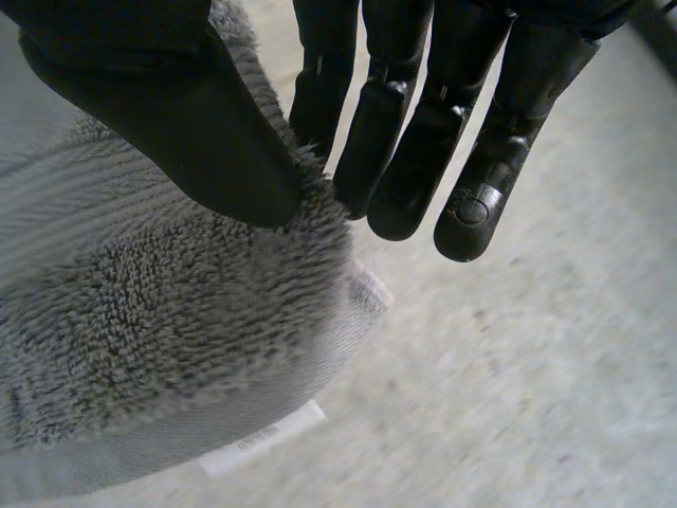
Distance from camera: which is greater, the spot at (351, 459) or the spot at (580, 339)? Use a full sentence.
Depth comparison of the spot at (351, 459) and the spot at (580, 339): the farther is the spot at (580, 339).
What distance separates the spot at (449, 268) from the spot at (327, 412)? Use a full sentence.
Going straight from the spot at (449, 268) to the spot at (327, 412) covers 0.274 m.
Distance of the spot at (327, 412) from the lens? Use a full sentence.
The camera sees the spot at (327, 412) at a depth of 0.522 m.
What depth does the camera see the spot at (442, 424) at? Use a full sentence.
Looking through the camera, the spot at (442, 424) is about 0.553 m away.
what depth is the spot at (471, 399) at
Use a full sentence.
The camera is separated from the spot at (471, 399) by 0.574 m.
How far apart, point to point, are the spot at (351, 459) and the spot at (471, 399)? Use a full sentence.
The spot at (351, 459) and the spot at (471, 399) sit about 0.186 m from each other.
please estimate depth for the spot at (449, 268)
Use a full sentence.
Relative to the camera, the spot at (449, 268) sits at a depth of 0.629 m.
